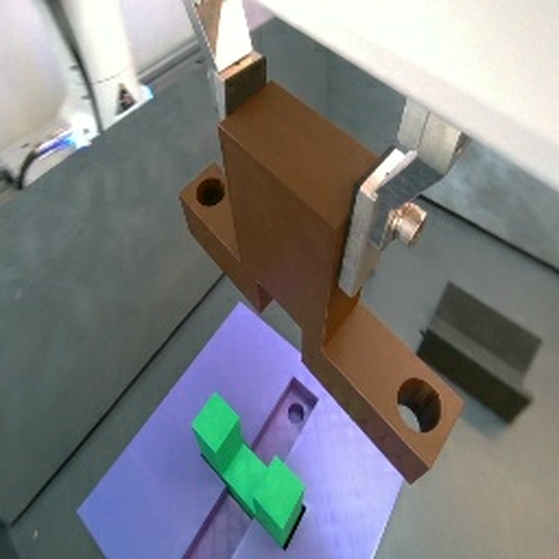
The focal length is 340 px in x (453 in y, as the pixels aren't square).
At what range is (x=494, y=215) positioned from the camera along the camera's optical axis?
0.55 meters

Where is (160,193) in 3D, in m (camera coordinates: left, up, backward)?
(0.153, 0.090, -0.463)

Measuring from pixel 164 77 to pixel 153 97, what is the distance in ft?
1.68

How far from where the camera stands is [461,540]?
34.5 cm

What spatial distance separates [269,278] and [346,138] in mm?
72

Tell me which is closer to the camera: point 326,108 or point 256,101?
point 256,101

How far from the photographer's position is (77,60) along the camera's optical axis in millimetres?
502

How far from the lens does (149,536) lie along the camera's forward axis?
0.30 meters

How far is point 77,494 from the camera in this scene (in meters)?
0.37

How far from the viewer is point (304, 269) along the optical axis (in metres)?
0.15

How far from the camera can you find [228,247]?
8.82 inches

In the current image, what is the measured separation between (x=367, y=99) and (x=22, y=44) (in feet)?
2.27

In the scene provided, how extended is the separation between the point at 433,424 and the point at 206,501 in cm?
22.4

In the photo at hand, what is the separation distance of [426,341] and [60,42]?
601 millimetres

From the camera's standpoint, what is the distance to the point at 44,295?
378mm

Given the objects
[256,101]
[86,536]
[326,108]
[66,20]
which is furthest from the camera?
[326,108]

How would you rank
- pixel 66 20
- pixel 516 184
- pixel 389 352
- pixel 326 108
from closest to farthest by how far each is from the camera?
pixel 389 352 → pixel 66 20 → pixel 516 184 → pixel 326 108

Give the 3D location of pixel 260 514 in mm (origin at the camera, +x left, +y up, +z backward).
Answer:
(10, -145, -283)

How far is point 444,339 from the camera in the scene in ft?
1.33

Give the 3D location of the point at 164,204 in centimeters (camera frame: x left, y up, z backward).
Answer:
(14.7, 8.0, -46.6)

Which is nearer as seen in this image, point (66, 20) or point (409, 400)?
point (409, 400)

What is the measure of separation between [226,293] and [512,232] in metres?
0.46

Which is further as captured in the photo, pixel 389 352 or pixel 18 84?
pixel 18 84
